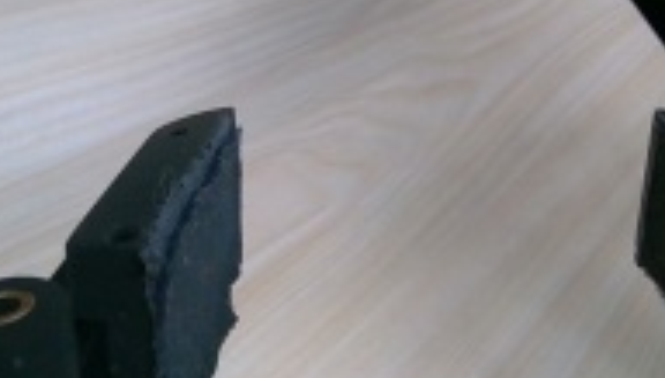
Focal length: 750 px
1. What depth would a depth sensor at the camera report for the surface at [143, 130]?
about 26.8 cm
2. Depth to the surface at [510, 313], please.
about 33.0 cm
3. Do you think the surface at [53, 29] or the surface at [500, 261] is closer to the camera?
the surface at [53, 29]
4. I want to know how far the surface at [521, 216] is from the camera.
about 35.9 cm
